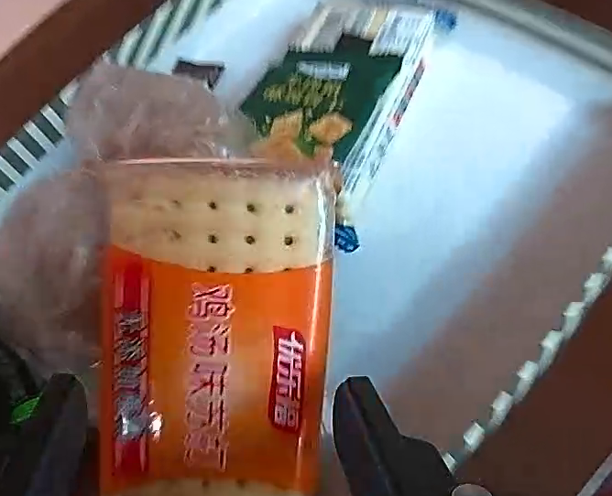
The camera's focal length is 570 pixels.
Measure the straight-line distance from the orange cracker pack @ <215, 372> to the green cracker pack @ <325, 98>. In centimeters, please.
12.2 cm.
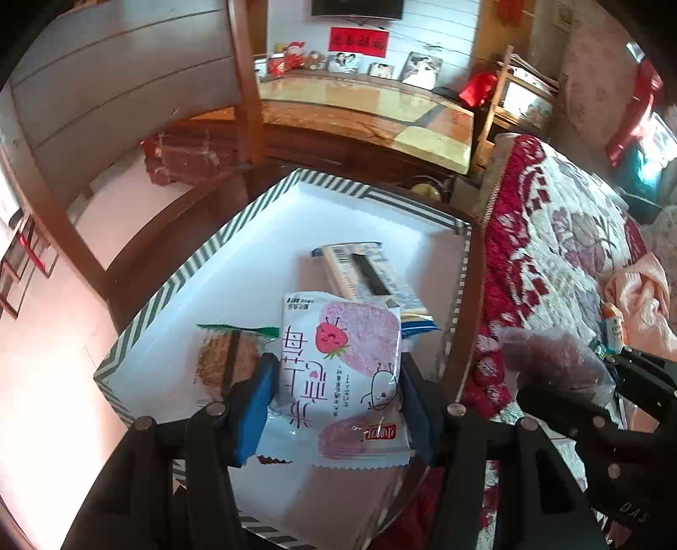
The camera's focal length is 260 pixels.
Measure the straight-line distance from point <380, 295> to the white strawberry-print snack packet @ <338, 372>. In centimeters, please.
9.5 cm.
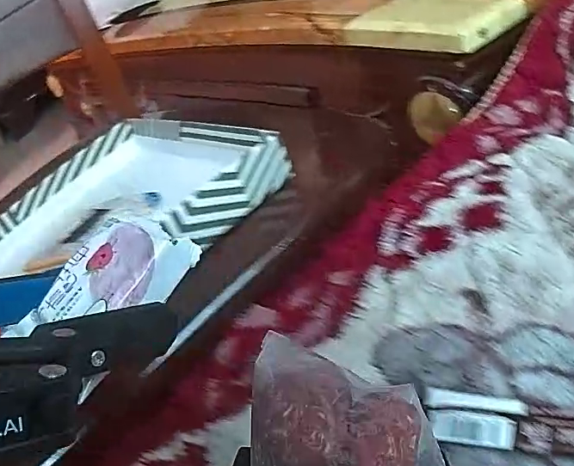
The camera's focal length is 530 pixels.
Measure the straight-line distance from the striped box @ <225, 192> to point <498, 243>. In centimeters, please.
17.0 cm.
